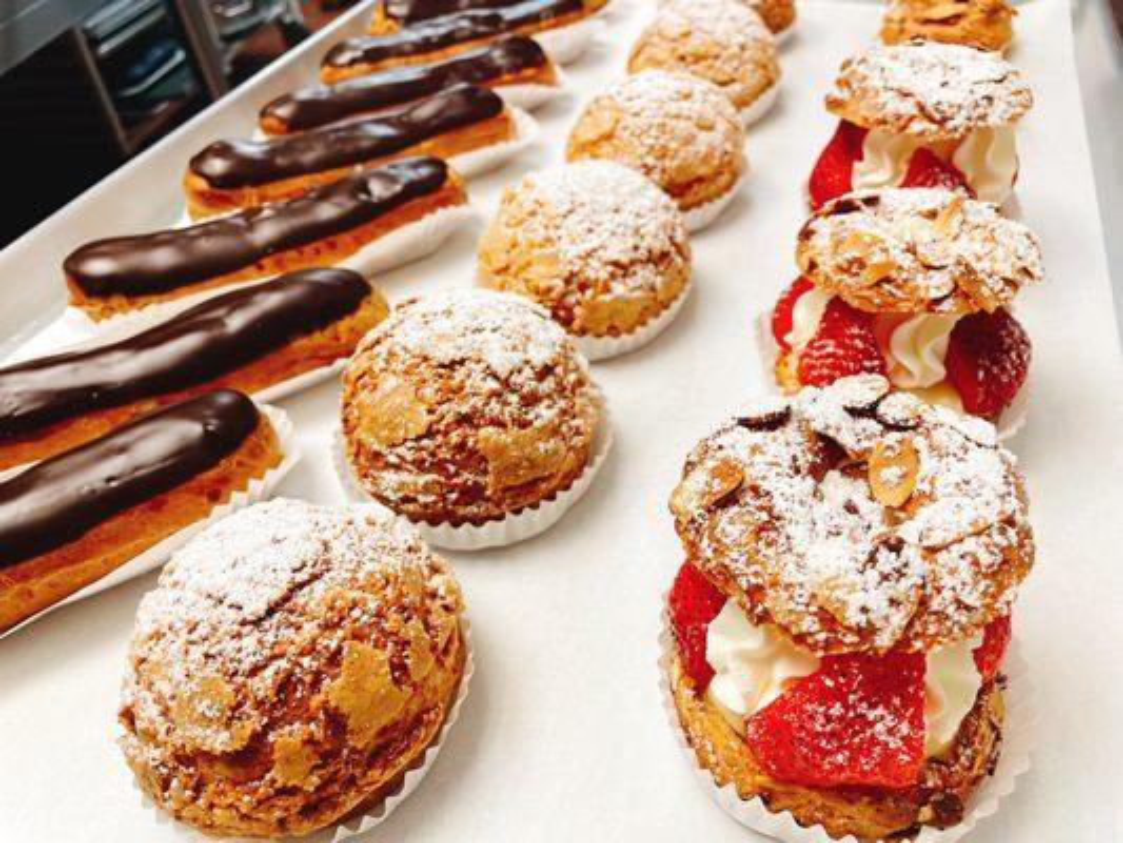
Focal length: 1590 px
deeper object, the almond crusted pastry at pixel <856, 519> vs the chocolate eclair at pixel <258, 237>: The chocolate eclair
estimated width of the cream puff at pixel <291, 669>: 7.9 cm
the almond crusted pastry at pixel <856, 519> width (real): 7.2 cm
the red strawberry at pixel <845, 723> span across: 3.5 cm
length of the chocolate eclair at pixel <258, 237>: 11.9 cm
